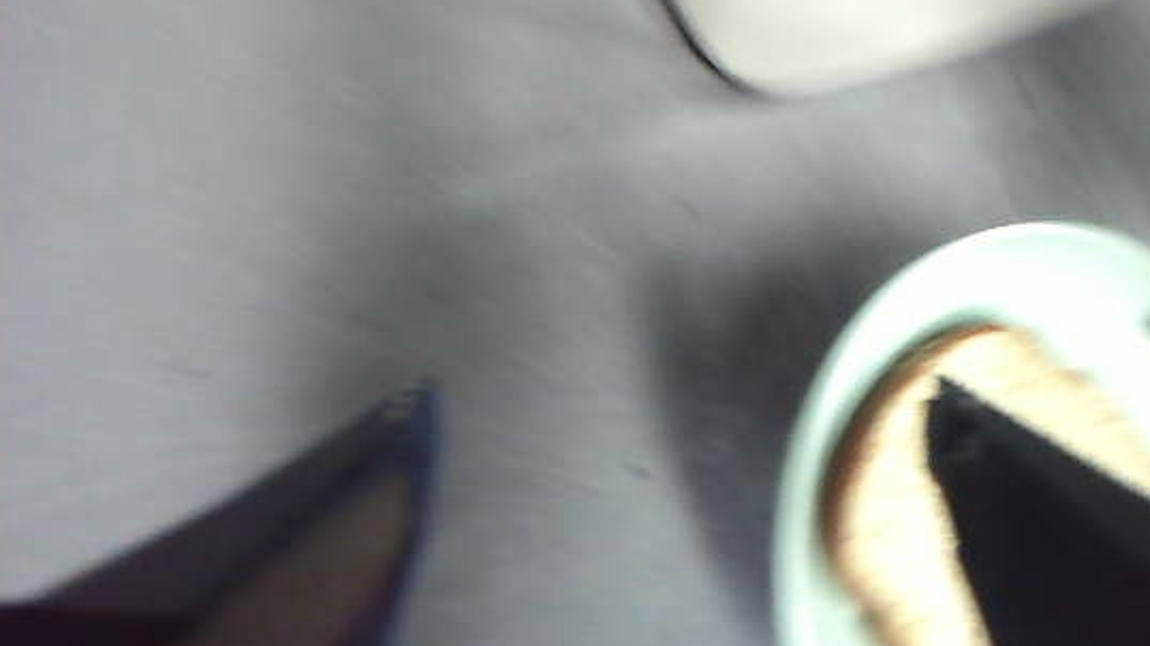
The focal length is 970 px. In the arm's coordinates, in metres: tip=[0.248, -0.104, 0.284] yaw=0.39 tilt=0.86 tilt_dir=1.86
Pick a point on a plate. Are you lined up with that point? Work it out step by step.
Plate: at (1082, 287)
Going straight down, the gripper lands at: (603, 624)
Gap right in the image ≈ 0.142 m
Gap up in the image ≈ 0.085 m
Image right, in the arm's axes = (cos(yaw), sin(yaw)) = (cos(0.39), sin(0.39)) = (0.925, 0.380)
Image up, in the arm's axes = (-sin(yaw), cos(yaw)) = (-0.380, 0.925)
Move = gap right · image right + gap up · image up = 0.142 · (0.925, 0.380) + 0.085 · (-0.380, 0.925) = (0.099, 0.133) m
Target = tip + move = (0.248, -0.104) + (0.099, 0.133) = (0.347, 0.029) m
Length of the move = √(0.099² + 0.133²) = 0.166 m
Lined up (within 0.02 m)? 0.166 ≥ 0.02, so no
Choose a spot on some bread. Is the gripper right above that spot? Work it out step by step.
Bread: at (888, 523)
Going straight down, the gripper lands at: (603, 624)
Gap right in the image ≈ 0.067 m
Gap up in the image ≈ 0.009 m
Image right, in the arm's axes = (cos(yaw), sin(yaw)) = (cos(0.39), sin(0.39)) = (0.925, 0.380)
Image up, in the arm's axes = (-sin(yaw), cos(yaw)) = (-0.380, 0.925)
Move = gap right · image right + gap up · image up = 0.067 · (0.925, 0.380) + 0.009 · (-0.380, 0.925) = (0.059, 0.034) m
Target = tip + move = (0.248, -0.104) + (0.059, 0.034) = (0.307, -0.070) m
Length of the move = √(0.059² + 0.034²) = 0.068 m
Lined up (within 0.02 m)? 0.068 ≥ 0.02, so no
